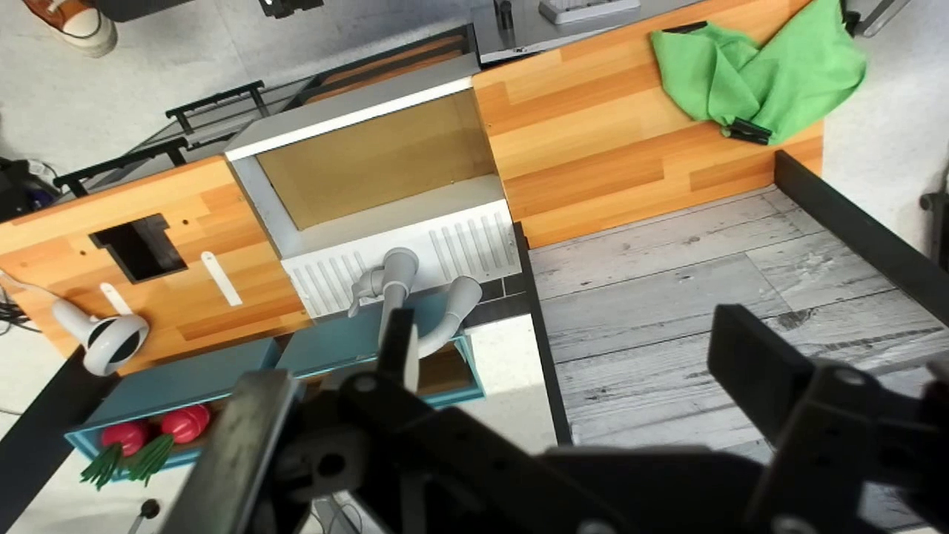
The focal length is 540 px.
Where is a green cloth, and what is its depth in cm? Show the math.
Position in the image: (786, 78)
Opposite edges: (670, 97), (865, 58)
Size in the image = √((865 − 670)² + (97 − 58)²) = 199 px
True size ≈ 22.5 cm
Distance from the camera = focal length × true size / size in the image = 540 × 22.5 / 199 = 61.1 cm
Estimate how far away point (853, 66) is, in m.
0.63
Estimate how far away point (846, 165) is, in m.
1.34
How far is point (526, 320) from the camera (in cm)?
72.6
